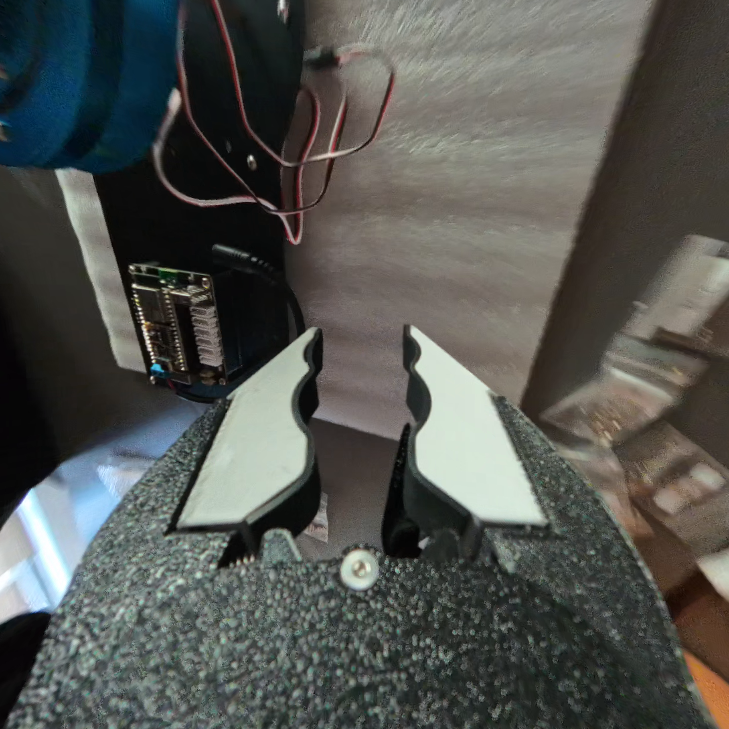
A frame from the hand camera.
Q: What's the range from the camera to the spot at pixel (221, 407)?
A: about 9.0 cm
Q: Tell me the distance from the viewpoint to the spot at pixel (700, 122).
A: about 11.0 cm
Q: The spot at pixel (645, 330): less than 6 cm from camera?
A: no
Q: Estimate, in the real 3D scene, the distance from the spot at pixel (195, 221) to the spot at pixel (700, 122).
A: about 22.3 cm
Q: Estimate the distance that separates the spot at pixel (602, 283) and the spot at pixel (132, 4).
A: about 19.1 cm
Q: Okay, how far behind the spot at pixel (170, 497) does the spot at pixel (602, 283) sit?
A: about 7.2 cm
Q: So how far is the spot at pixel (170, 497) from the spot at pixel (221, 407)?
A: about 2.8 cm
